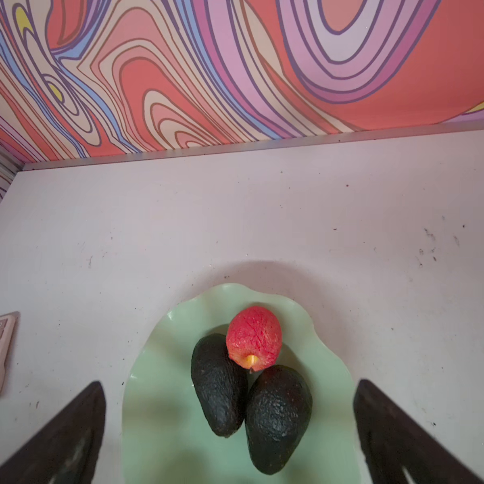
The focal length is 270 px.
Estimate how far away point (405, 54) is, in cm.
35.1
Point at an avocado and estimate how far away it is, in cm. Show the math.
Position in the image: (279, 405)
Endpoints: (246, 415), (307, 425)
Apparent size = √((307 − 246)² + (425 − 415)²) = 62 px
Actual size ≈ 5.6 cm
Depth = focal length × actual size / apparent size = 270 × 5.6 / 62 = 24.4 cm
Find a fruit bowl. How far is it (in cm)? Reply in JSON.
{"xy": [172, 447], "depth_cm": 28.9}
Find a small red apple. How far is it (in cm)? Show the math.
Position in the image: (253, 340)
Endpoints: (245, 368), (264, 308)
Apparent size = √((264 − 245)² + (368 − 308)²) = 63 px
Actual size ≈ 5.9 cm
Depth = focal length × actual size / apparent size = 270 × 5.9 / 63 = 25.3 cm
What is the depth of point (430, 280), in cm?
31.1
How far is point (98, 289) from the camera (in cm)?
43.1
